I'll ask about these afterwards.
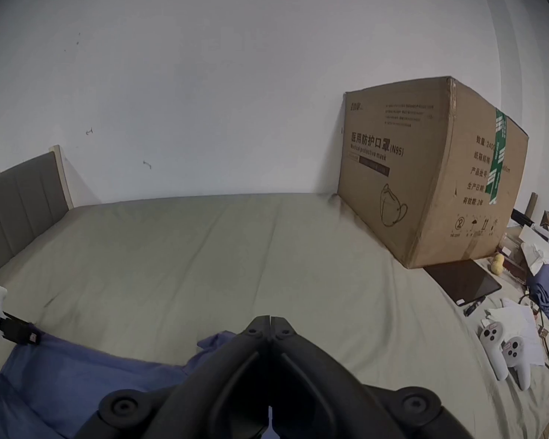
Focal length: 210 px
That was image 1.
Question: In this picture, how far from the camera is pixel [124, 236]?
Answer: 23.1 inches

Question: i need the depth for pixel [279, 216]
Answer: 29.5 inches

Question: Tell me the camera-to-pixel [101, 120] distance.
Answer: 28.9 inches

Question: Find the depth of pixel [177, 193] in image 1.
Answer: 37.4 inches

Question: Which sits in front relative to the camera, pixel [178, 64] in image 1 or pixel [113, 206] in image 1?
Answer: pixel [178, 64] in image 1

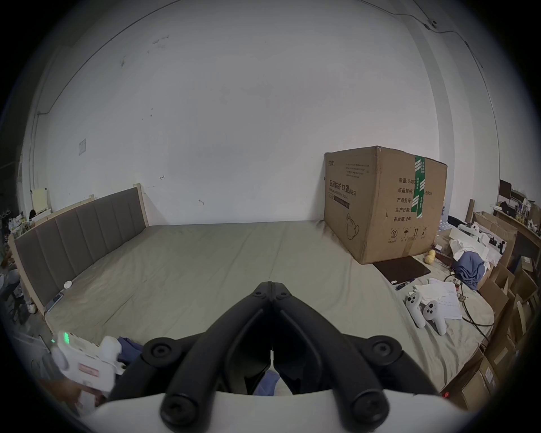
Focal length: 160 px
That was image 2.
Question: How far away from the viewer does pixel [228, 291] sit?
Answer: 19.7 inches

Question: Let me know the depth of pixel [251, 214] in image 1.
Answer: 29.9 inches

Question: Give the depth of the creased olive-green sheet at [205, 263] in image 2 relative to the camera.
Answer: 26.2 inches

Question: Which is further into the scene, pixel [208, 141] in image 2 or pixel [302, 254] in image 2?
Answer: pixel [208, 141] in image 2

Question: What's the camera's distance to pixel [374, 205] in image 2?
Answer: 21.0 inches

